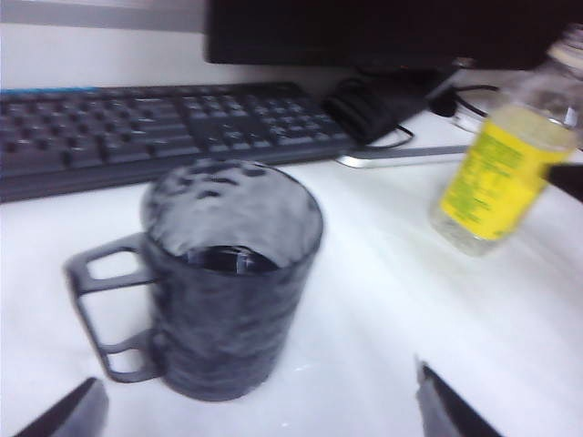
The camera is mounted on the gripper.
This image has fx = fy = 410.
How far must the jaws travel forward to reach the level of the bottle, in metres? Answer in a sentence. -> Projected onto the approach axis, the distance from the fingertips to the bottle comes to 0.203 meters.
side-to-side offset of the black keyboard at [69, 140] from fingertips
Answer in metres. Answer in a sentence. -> The off-center distance of the black keyboard from the gripper centerline is 0.165 meters to the left.
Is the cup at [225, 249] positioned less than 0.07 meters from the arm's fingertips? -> No.
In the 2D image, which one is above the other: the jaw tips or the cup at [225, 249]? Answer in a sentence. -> In the 2D image, the cup at [225, 249] is above the jaw tips.
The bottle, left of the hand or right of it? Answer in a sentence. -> In this image, the bottle sits on the gripper's right.
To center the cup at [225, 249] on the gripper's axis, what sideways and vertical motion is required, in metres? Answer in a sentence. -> The gripper should go 0.033 meters to the left and 0.046 meters down.
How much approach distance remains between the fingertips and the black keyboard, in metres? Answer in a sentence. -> Only counting the approach direction, the black keyboard is forward of the fingertip plane by 0.236 meters.
